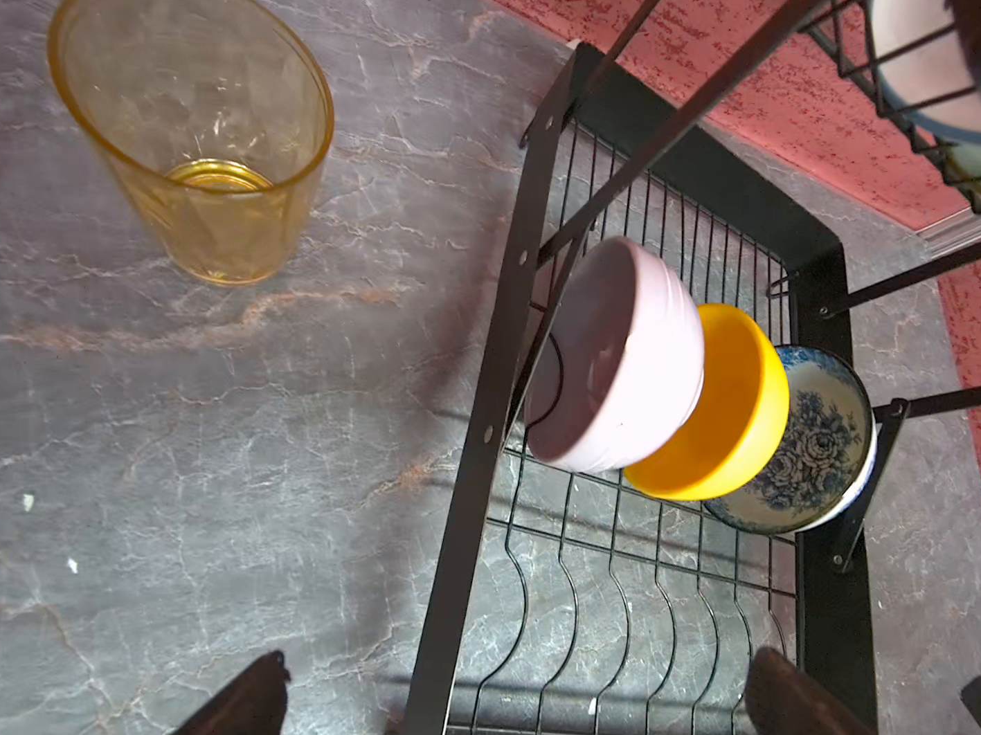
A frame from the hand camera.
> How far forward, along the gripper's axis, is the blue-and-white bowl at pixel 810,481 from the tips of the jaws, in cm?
19.3 centimeters
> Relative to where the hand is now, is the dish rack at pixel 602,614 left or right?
Right
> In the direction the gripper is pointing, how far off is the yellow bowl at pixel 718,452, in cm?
14.0 centimeters
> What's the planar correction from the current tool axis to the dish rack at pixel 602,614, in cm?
5.6 centimeters right; 15.1 centimeters down
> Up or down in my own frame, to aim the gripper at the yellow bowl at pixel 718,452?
Down
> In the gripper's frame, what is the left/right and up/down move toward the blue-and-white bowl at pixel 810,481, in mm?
197 millimeters right; 89 millimeters down
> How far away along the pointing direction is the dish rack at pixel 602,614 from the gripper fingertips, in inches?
5.8 inches
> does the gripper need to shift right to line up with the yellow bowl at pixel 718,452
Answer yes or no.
Yes
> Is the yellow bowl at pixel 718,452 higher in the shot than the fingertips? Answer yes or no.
Yes
